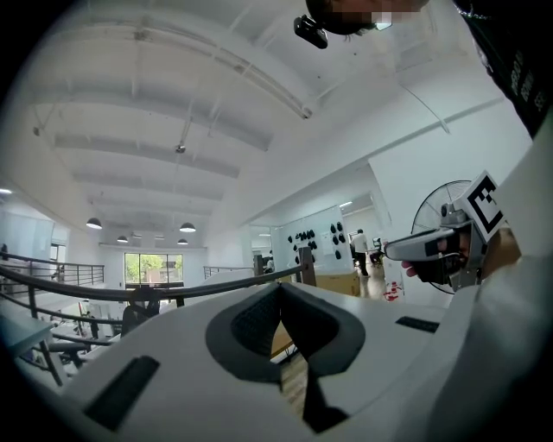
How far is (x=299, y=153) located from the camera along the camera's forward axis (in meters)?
2.016

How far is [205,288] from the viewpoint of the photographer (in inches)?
34.87

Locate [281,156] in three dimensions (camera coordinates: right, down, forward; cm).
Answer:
(5.7, -121.0, 234.7)

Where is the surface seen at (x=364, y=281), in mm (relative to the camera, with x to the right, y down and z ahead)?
(2553, 1850, 3256)

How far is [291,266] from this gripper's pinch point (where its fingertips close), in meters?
4.554

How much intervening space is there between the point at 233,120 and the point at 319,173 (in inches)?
74.15

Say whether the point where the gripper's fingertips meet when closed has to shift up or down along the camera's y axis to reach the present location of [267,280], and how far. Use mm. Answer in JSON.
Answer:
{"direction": "down", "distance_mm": 584}

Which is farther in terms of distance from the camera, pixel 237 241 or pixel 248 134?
pixel 237 241

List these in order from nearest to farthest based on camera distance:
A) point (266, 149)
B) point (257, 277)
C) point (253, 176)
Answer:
point (257, 277), point (266, 149), point (253, 176)

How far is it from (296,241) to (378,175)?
3374mm

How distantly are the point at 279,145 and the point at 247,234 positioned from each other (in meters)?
2.695

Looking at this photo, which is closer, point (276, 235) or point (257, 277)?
point (257, 277)

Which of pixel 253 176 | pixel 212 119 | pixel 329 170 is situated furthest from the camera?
pixel 253 176

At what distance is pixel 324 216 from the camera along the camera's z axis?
3689 mm

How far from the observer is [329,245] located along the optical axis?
136.43 inches

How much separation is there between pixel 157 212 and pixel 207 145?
12.845 ft

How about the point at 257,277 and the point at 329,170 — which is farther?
the point at 329,170

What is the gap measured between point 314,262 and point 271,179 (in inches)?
107.02

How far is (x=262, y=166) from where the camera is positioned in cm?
279.8

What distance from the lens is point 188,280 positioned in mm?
5130

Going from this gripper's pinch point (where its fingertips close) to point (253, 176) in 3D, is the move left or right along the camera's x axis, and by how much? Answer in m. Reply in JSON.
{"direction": "left", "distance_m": 0.603}

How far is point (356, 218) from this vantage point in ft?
19.494

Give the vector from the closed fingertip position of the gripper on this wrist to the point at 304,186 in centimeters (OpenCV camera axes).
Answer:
(38.6, -54.8, 178.7)

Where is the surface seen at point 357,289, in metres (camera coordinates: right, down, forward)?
(1.838, 1.630, 2.554)

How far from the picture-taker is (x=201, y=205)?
15.676ft

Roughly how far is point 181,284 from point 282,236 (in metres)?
5.313

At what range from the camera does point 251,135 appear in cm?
244.0
